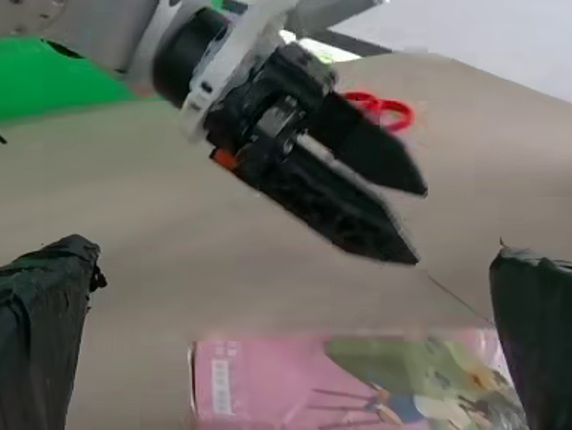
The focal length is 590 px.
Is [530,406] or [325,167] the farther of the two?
[325,167]

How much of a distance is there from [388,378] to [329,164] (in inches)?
3.29

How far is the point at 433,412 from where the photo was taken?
0.21 meters

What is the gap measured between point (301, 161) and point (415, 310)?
136mm

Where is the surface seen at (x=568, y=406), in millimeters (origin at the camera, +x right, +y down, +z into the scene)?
(37, 25, 79)

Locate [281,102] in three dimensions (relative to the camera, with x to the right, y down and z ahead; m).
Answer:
(-0.002, -0.044, 0.233)

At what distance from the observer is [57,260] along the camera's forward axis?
86 millimetres

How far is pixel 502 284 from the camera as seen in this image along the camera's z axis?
9.8cm

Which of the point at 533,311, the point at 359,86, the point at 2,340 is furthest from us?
the point at 359,86

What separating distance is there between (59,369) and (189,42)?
0.619 ft

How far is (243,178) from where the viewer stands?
0.768 ft

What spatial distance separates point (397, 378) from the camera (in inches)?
8.74

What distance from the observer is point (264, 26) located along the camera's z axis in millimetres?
230

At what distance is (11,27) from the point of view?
0.23 metres

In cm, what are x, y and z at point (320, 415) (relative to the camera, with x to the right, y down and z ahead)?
(1.2, 7.0, 20.6)

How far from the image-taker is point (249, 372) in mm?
218

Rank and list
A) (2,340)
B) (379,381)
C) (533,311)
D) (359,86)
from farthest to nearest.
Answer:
(359,86)
(379,381)
(533,311)
(2,340)

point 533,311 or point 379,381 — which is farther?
point 379,381

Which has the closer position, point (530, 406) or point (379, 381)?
point (530, 406)

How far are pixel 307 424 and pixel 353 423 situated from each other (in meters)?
0.02

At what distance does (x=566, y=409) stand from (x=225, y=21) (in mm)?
209

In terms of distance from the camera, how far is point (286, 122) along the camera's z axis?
229 millimetres

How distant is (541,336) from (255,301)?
245 mm
